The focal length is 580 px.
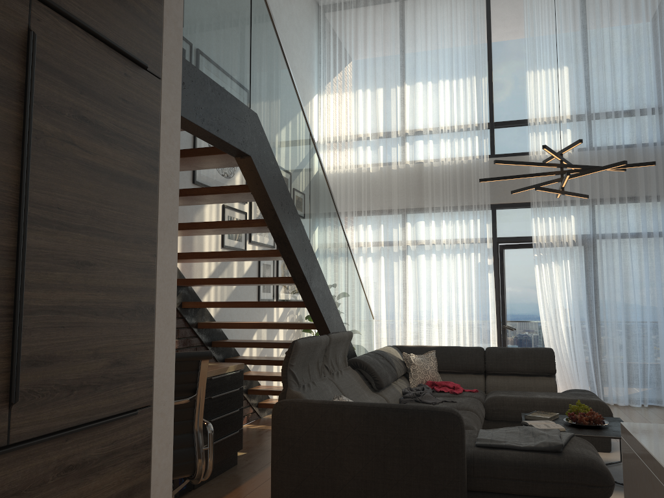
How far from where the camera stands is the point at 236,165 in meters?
3.52

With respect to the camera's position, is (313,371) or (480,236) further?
(480,236)

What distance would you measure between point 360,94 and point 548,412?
5.22 metres

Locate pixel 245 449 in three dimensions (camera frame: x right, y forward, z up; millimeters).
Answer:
(-719, 4774, -1661)

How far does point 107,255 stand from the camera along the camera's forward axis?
1.76 meters

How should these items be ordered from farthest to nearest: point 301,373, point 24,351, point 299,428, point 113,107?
1. point 301,373
2. point 299,428
3. point 113,107
4. point 24,351

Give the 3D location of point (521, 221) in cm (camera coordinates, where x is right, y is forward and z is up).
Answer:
(246, 748, 36)

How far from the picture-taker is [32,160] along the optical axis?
1491mm

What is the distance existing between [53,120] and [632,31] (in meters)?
7.40

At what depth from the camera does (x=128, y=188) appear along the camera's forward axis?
6.14ft

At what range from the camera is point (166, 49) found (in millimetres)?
2114

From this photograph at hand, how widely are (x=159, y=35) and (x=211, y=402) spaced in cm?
256

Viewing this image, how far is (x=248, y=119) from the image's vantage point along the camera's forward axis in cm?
315

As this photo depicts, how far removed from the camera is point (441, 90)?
7.69 m

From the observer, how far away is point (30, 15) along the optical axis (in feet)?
4.92

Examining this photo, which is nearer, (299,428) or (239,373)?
(299,428)

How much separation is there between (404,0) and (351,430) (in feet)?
22.0

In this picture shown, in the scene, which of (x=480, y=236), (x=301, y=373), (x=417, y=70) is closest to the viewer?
(x=301, y=373)

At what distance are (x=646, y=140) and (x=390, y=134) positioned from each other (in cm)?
313

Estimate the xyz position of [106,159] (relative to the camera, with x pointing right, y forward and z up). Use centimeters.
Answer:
(-70, 177, 28)

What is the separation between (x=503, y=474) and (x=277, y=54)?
9.26 feet

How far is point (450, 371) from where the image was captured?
5662mm

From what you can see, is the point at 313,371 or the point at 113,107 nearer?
the point at 113,107
